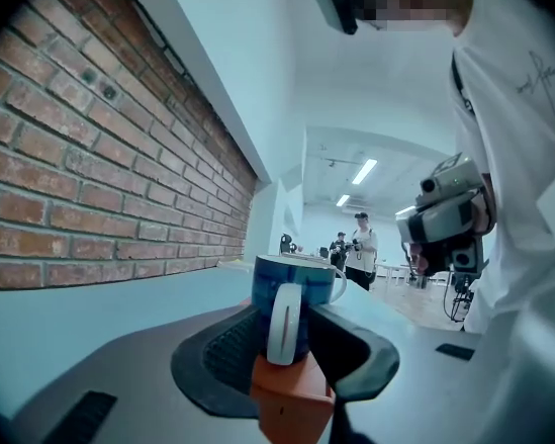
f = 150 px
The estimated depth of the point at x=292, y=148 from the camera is 1.2 m.
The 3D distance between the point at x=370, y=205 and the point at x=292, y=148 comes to 4.3 m.
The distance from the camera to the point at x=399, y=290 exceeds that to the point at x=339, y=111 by 1.7 m.
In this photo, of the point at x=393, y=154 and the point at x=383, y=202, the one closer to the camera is the point at x=393, y=154.
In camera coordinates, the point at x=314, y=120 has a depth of 1.3 m.
